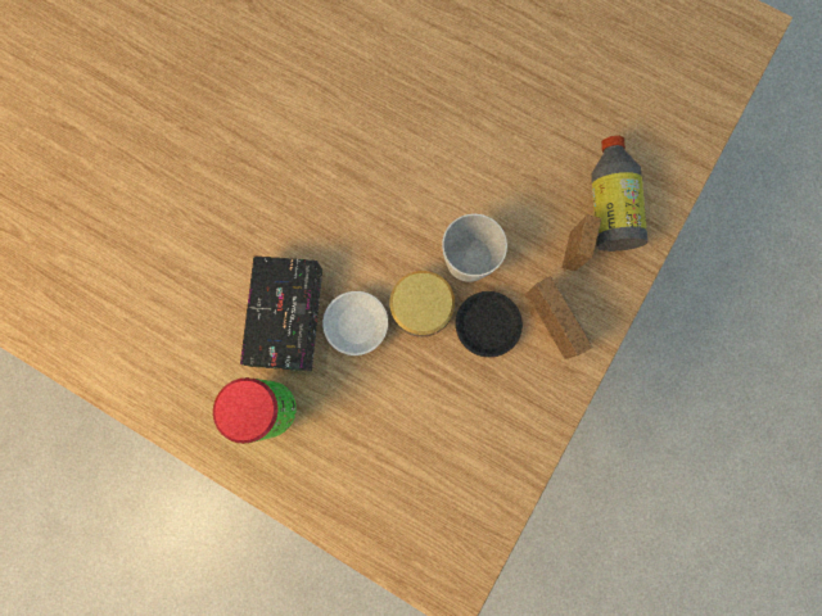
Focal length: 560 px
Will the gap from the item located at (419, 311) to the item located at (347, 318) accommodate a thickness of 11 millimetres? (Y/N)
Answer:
N.
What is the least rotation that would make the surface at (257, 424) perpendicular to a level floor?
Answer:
90°.
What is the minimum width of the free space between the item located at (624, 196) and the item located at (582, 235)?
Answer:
8 millimetres.
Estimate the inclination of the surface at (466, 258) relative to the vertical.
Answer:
90°.
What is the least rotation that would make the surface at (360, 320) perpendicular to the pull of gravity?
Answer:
0°.
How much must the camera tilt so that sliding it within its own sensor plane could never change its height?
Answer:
10°.
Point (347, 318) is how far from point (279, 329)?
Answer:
94 millimetres.
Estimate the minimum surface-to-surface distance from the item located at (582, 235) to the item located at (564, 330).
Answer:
39 millimetres.
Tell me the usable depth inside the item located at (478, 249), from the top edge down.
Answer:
69 millimetres.
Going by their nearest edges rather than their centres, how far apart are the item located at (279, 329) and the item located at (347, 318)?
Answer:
12 millimetres.
